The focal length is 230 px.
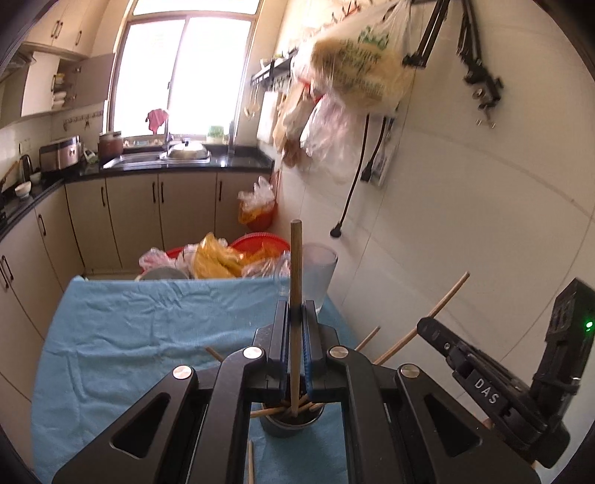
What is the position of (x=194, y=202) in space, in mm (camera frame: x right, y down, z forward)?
(-628, -280, 1300)

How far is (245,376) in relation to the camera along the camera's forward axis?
0.070 meters

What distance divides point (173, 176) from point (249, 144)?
0.749 metres

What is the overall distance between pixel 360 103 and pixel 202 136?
5.272 ft

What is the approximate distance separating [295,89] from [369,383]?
41.12 inches

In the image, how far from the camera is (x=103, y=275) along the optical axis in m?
1.236

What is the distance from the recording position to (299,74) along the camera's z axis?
45.8cm

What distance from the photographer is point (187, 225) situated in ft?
4.459

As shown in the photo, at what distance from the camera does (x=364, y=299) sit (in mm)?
617

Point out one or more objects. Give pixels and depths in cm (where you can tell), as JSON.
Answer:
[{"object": "dark cup", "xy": [277, 428], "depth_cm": 23.6}, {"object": "counter", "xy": [167, 167], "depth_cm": 112.6}, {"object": "wooden chopstick", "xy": [295, 260]}, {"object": "tiled wall", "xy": [464, 223], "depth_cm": 33.4}, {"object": "blue cloth", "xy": [149, 328], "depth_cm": 37.5}]

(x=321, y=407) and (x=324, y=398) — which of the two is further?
(x=321, y=407)

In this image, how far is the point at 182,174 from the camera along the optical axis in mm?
1180

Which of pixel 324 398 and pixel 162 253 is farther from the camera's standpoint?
pixel 162 253

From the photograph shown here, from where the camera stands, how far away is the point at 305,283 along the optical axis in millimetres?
472

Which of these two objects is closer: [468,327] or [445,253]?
[468,327]

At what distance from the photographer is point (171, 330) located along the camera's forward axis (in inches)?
15.32

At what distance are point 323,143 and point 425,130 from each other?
28.9 cm

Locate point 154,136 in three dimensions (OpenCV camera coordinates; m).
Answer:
(-1.157, -0.910, 1.447)
